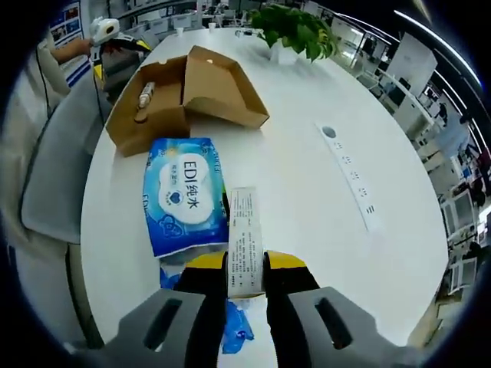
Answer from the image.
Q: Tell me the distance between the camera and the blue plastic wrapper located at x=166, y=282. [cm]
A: 15.1
